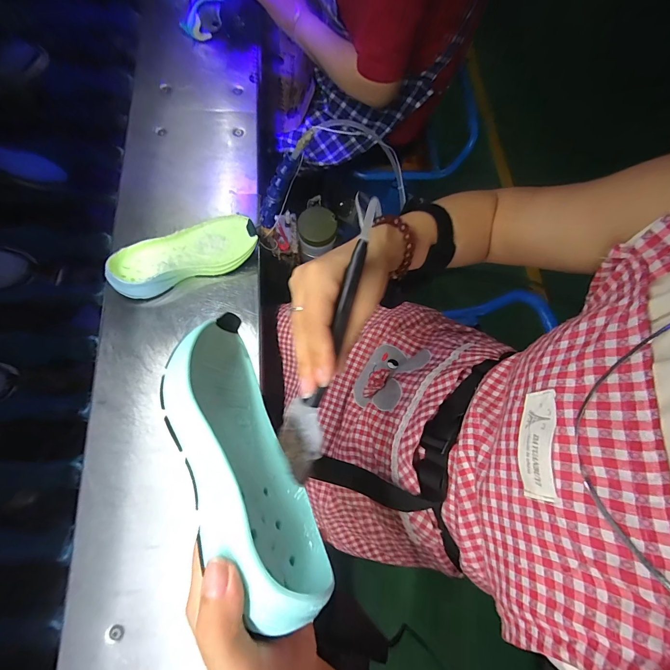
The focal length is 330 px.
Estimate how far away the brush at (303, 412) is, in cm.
23.3
